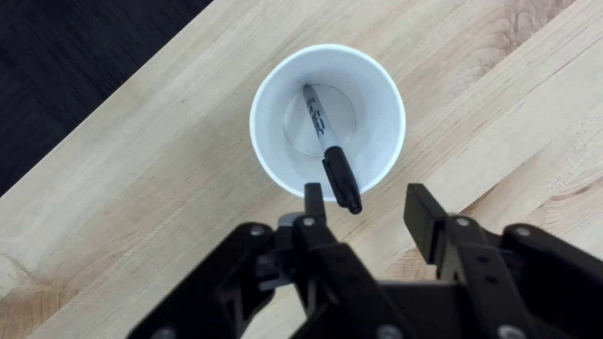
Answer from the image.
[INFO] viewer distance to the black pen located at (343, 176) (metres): 0.195
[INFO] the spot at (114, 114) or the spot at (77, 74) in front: spot at (114, 114)
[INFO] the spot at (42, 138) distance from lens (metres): 1.159
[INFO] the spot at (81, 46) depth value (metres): 1.118
